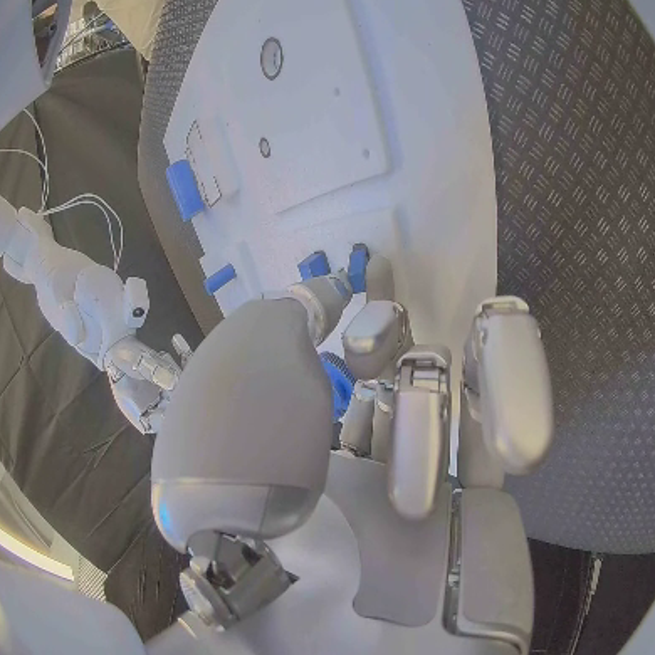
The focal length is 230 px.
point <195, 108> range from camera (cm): 18
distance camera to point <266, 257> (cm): 21
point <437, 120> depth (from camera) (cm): 8
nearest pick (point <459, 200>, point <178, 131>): point <459, 200>
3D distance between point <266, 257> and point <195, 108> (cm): 17
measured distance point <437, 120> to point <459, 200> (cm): 3
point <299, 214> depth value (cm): 16
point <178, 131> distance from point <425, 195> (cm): 33
